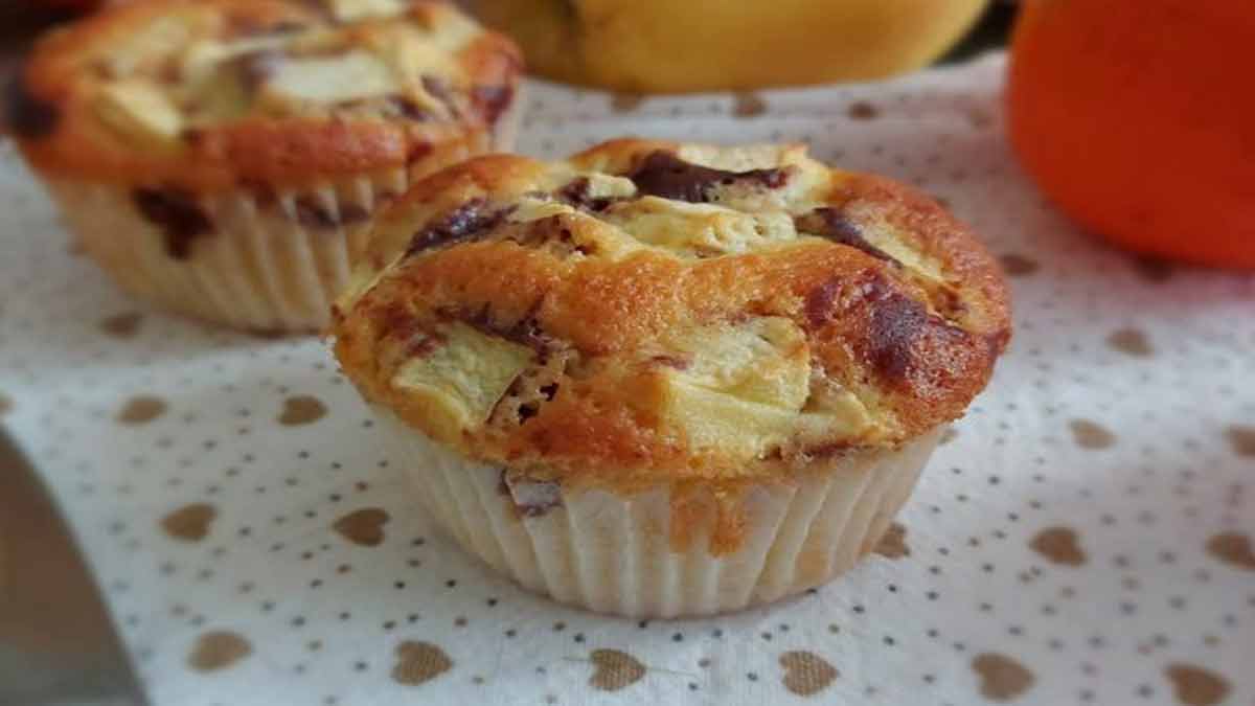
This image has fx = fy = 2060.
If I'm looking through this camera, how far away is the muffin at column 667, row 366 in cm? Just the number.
21.9

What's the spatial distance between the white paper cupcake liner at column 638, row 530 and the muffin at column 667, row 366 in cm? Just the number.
2.1

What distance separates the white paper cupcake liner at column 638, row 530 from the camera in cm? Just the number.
22.8

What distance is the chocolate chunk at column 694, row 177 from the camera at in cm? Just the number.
25.0

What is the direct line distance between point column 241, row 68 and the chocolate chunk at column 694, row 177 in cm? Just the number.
7.3

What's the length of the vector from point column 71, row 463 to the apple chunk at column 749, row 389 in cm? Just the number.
9.4

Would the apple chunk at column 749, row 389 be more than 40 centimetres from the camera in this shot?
no

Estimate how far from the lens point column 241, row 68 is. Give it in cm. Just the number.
28.5

